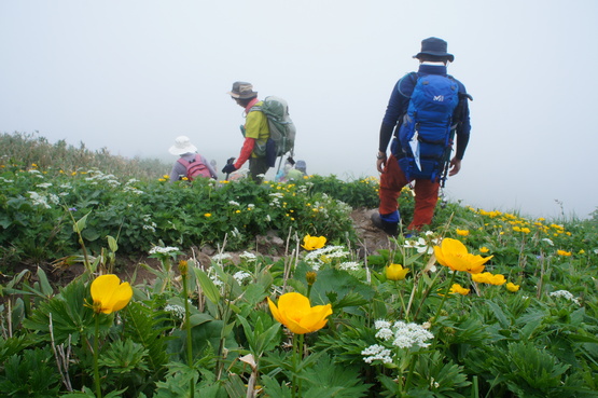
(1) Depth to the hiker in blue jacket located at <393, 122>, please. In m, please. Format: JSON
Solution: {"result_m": 3.77}
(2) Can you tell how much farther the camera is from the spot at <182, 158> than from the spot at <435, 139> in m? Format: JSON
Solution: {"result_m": 1.83}
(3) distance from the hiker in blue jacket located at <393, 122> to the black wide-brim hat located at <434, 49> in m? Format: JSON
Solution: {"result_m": 0.63}
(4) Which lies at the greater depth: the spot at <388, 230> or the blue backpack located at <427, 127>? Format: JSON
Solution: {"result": "spot at <388, 230>"}
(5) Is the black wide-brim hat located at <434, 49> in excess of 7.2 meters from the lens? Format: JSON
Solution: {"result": false}
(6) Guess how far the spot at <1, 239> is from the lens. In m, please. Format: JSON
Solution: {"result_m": 2.64}
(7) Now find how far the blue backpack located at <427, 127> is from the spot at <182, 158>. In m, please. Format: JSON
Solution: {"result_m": 2.92}
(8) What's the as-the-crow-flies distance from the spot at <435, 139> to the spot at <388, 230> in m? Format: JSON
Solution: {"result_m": 1.18}
